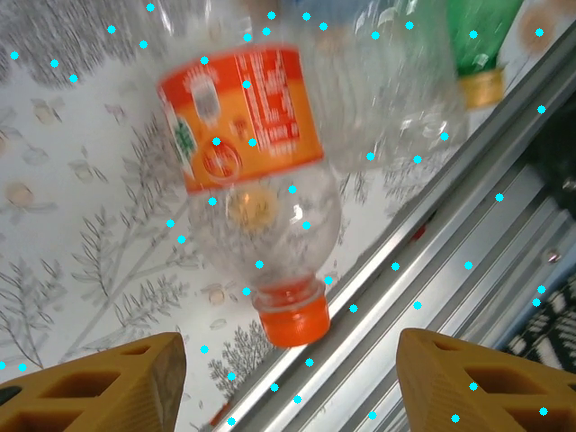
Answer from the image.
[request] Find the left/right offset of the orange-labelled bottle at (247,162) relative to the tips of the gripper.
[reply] Left by 1.4 cm
